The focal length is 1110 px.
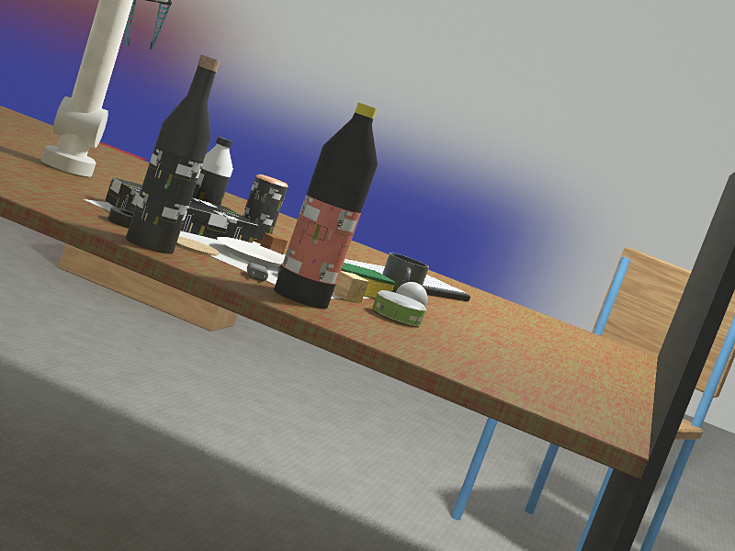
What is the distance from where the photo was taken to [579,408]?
1.62 meters

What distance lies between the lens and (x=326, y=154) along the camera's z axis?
1646 mm

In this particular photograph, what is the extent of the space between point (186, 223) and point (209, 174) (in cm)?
19.8

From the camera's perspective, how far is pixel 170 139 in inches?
64.83

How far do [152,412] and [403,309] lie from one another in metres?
1.45

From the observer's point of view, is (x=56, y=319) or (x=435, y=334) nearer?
(x=435, y=334)

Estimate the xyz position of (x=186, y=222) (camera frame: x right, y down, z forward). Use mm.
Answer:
(-318, -92, 1939)

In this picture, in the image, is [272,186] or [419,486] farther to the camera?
[419,486]

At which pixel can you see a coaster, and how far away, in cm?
(197, 246), 181.5 cm

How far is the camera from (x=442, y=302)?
220.1 cm

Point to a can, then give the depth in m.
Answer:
(265, 204), 2.120 m

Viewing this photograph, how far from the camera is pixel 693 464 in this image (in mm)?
4868

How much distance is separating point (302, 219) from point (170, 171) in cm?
20.9

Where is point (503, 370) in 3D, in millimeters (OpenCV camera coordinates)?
(210, 147, 1708)

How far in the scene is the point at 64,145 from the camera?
215.9cm

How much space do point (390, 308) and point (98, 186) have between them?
68.4cm

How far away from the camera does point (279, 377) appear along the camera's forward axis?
12.703 ft

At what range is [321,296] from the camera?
167.1cm
